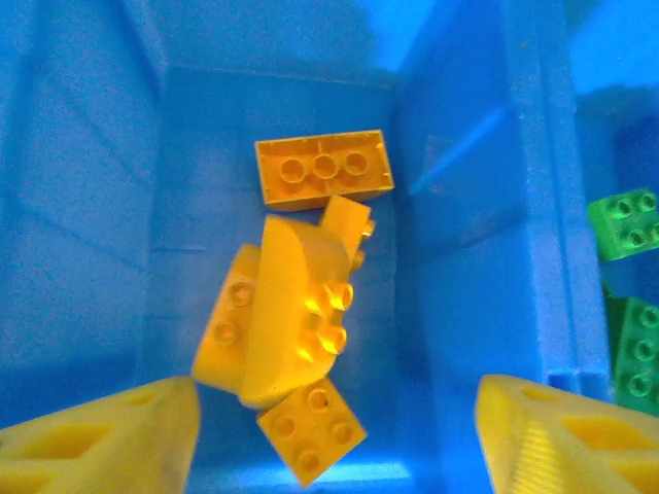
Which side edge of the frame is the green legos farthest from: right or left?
Left

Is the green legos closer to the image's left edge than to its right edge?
No

